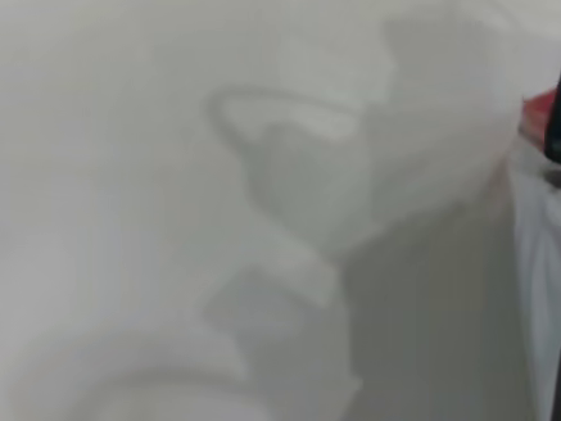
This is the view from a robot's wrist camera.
| estimated depth of the point at (384, 39) | 0.41 m |
| the point at (416, 343) camera depth | 0.28 m |
| the point at (356, 256) distance to camera | 0.30 m |
| additional distance the point at (123, 26) beyond the point at (114, 399) | 0.13 m |
| the point at (10, 186) distance from lens | 0.28 m |
| true distance the point at (384, 39) to the point at (416, 343) | 0.19 m |
| the point at (102, 207) distance to camera | 0.29 m |
